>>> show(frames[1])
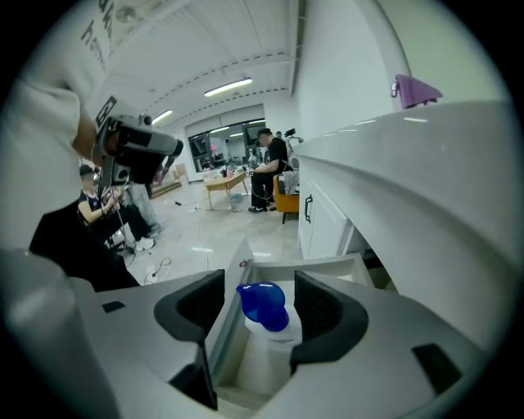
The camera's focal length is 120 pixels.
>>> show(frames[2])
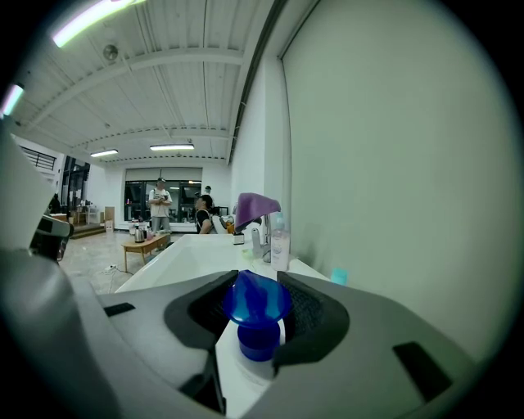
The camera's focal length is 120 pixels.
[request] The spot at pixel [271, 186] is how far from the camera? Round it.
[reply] 0.74 meters
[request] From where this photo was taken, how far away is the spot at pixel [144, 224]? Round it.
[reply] 3.34 meters
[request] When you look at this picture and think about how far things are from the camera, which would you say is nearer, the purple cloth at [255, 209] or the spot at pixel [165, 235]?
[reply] The purple cloth at [255, 209]
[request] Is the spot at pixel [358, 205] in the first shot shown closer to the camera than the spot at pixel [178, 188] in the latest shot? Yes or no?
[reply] Yes
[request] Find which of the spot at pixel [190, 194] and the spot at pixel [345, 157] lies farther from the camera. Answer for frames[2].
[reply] The spot at pixel [190, 194]
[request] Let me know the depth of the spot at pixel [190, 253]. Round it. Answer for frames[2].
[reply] 0.55 meters
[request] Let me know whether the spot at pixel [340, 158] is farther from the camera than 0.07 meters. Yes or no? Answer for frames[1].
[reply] Yes
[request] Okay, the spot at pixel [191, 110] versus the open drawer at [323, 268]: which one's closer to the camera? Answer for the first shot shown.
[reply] The open drawer at [323, 268]
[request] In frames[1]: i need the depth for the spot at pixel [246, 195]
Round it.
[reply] 2.52 meters
